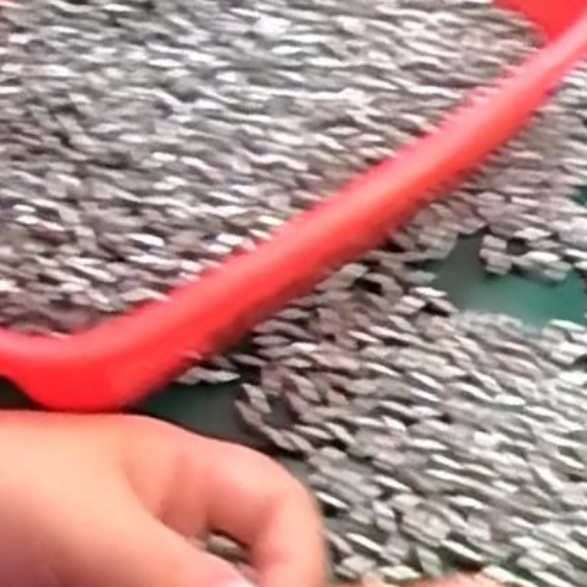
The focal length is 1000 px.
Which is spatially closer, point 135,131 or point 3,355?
point 3,355

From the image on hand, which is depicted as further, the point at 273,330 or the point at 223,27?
the point at 223,27

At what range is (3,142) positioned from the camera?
0.35m

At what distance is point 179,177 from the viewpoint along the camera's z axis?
348 mm

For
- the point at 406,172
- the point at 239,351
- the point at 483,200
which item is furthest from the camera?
the point at 483,200

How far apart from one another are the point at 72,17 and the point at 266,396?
16.8 cm

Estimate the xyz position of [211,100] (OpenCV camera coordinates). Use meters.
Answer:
(-0.031, -0.073, 0.371)

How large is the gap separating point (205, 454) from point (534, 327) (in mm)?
140

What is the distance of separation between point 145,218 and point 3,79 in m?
0.08

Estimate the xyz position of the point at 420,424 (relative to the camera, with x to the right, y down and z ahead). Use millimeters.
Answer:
(42, 42, 340)

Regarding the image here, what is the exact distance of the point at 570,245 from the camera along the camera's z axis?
38.3 centimetres

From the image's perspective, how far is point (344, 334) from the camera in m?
0.36

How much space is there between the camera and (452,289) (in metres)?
0.37

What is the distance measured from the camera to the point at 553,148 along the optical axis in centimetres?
41.2

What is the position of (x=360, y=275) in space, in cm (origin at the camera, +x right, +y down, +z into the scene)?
(2.4, -0.7, 37.2)

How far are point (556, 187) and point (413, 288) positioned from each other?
0.08m

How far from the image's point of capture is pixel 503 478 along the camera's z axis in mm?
331

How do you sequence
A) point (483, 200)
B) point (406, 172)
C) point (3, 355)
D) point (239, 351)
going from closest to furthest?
point (3, 355), point (406, 172), point (239, 351), point (483, 200)

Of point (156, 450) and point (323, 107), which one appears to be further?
point (323, 107)

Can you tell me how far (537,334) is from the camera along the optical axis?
0.36 m

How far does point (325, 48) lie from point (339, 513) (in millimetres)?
174

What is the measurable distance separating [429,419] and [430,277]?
0.06 metres

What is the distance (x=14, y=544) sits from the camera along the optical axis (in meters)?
0.26
